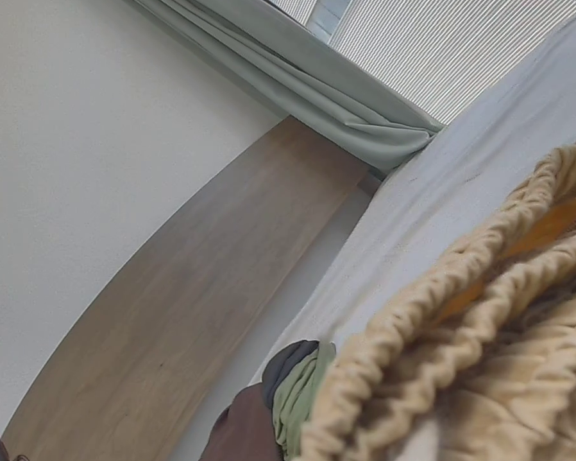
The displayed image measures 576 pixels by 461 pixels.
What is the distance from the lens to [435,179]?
57.2 cm

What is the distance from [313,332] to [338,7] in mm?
1080

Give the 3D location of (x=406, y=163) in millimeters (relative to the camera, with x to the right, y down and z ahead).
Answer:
(396, -237, 1089)

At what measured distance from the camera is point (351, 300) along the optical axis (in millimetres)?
518

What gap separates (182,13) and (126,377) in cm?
127.3

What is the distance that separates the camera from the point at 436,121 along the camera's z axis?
104.8 cm

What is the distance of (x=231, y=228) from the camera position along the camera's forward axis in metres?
1.083

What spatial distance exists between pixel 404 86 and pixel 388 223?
665 mm

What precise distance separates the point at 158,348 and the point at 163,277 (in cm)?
19.3

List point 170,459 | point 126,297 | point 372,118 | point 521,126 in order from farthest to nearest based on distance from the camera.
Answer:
point 372,118 → point 126,297 → point 170,459 → point 521,126

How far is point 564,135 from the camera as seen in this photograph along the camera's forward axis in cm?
23.0

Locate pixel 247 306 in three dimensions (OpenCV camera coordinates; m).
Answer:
(-0.123, 0.215, 0.984)

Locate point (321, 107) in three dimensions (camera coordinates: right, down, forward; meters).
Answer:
(0.099, -0.433, 1.160)

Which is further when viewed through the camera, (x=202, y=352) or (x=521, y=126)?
(x=202, y=352)

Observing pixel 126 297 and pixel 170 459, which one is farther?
pixel 126 297

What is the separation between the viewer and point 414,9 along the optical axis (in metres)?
0.892

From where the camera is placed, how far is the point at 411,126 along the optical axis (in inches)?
42.09

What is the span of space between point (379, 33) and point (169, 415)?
1.290m

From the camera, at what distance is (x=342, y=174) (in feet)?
4.146

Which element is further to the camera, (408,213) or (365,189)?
(365,189)

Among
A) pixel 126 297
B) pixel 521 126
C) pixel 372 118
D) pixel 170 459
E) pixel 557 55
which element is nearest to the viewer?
pixel 521 126

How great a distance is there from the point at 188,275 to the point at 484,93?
0.993 meters

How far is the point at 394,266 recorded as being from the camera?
44.1cm
